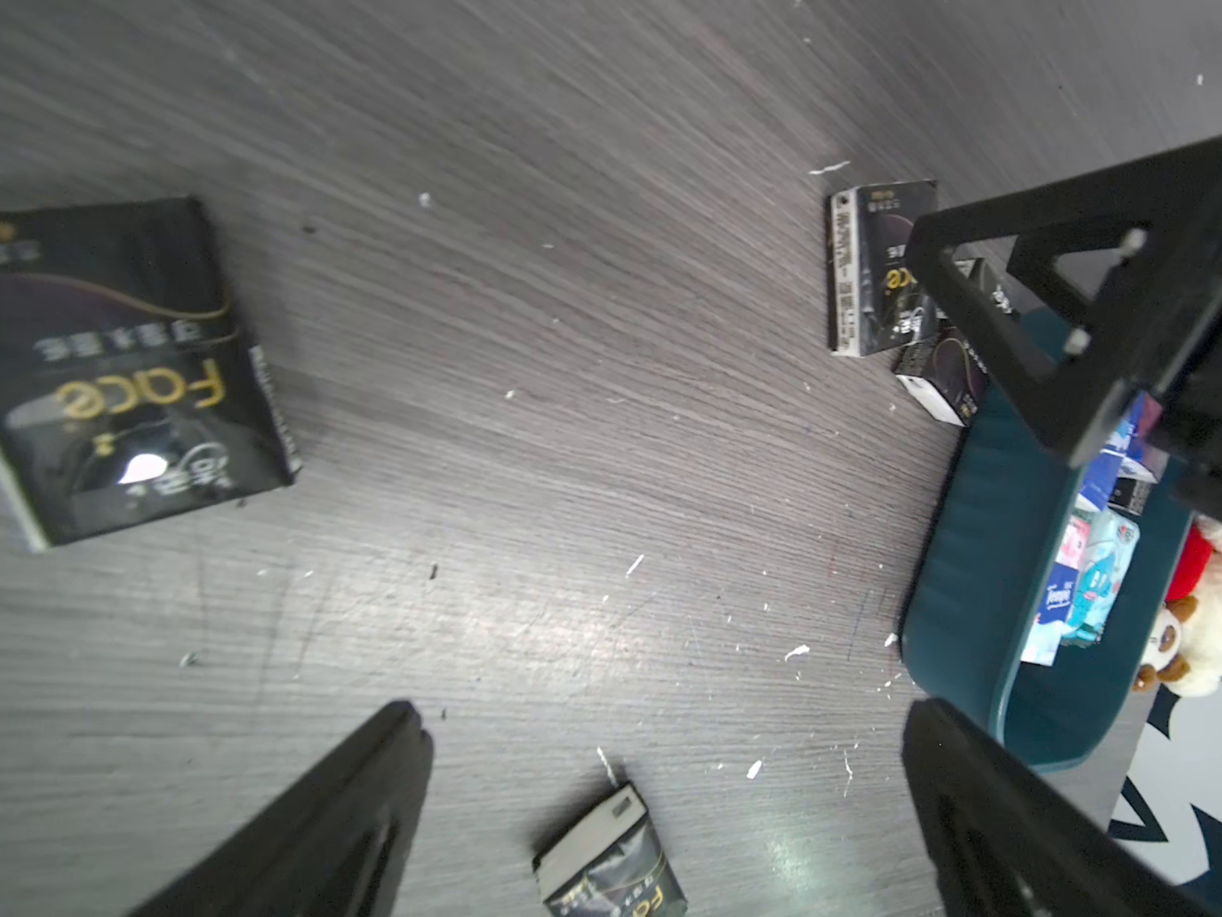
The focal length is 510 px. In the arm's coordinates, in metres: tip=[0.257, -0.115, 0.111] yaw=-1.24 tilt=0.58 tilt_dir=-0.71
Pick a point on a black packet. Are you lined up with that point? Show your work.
Black packet: pixel (95, 351)
Where the gripper would land: (515, 549)
Gap right in the image ≈ -0.089 m
Gap up in the image ≈ 0.065 m
Image right, in the arm's axes = (cos(yaw), sin(yaw)) = (cos(-1.24), sin(-1.24)) = (0.325, -0.946)
Image up, in the arm's axes = (-sin(yaw), cos(yaw)) = (0.946, 0.325)
Move = gap right × image right + gap up × image up = -0.089 × (0.325, -0.946) + 0.065 × (0.946, 0.325) = (0.033, 0.105) m
Goal = tip + move = (0.257, -0.115) + (0.033, 0.105) = (0.290, -0.010) m
Distance to move = √(0.033² + 0.105²) = 0.110 m
Lined up (within 0.02 m)? 0.110 ≥ 0.02, so no
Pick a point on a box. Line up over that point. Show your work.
Box: pixel (880, 310)
Where the gripper would land: (515, 549)
Gap right in the image ≈ 0.147 m
Gap up in the image ≈ 0.077 m
Image right, in the arm's axes = (cos(yaw), sin(yaw)) = (cos(-1.24), sin(-1.24)) = (0.325, -0.946)
Image up, in the arm's axes = (-sin(yaw), cos(yaw)) = (0.946, 0.325)
Move = gap right × image right + gap up × image up = 0.147 × (0.325, -0.946) + 0.077 × (0.946, 0.325) = (0.121, -0.114) m
Goal = tip + move = (0.257, -0.115) + (0.121, -0.114) = (0.378, -0.229) m
Distance to move = √(0.121² + (-0.114)²) = 0.166 m
Already lined up (within 0.02 m)? 0.166 ≥ 0.02, so no
